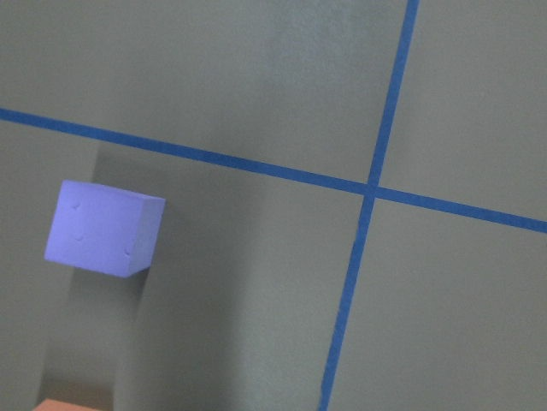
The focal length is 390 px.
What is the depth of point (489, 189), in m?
0.353
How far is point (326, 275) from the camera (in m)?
0.353
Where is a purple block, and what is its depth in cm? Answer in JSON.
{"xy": [105, 226], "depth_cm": 28.8}
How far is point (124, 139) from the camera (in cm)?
34.5
